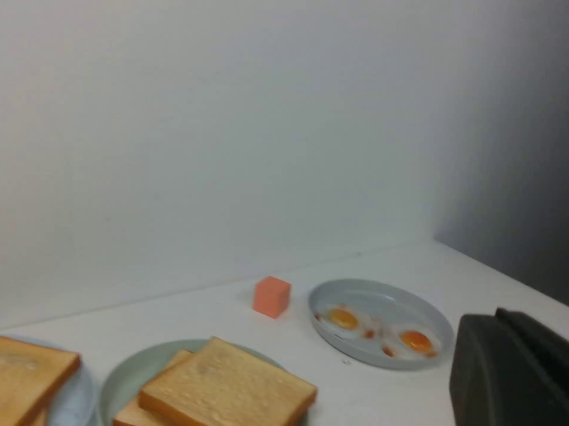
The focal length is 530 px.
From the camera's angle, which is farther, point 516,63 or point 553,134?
point 553,134

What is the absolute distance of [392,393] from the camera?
564mm

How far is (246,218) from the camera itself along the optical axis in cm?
71.7

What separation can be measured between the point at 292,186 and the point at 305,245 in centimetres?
10.7

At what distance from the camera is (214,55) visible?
601 mm

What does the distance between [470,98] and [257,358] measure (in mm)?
629

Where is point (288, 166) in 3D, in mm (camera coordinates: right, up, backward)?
(6, 63, -728)

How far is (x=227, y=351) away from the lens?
1.680 ft

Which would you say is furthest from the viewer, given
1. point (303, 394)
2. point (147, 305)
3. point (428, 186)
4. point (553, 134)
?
point (553, 134)

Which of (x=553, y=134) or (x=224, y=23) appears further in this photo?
(x=553, y=134)

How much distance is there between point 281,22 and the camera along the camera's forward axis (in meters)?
0.638

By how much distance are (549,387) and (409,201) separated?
854 millimetres

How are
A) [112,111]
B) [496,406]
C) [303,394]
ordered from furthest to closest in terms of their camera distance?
[112,111]
[303,394]
[496,406]

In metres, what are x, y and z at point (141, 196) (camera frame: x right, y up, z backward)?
(-0.163, 0.019, -0.610)

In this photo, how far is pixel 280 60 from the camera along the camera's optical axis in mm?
656

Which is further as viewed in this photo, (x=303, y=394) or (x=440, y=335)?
(x=440, y=335)

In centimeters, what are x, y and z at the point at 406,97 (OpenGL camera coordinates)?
(18.7, 17.7, -82.1)

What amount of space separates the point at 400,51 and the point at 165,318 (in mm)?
494

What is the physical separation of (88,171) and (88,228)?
0.065m

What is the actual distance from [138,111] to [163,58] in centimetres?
6.1

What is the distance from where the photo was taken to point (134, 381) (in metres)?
0.508

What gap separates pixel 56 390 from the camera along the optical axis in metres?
0.454

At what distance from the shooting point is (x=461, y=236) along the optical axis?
106.9 cm
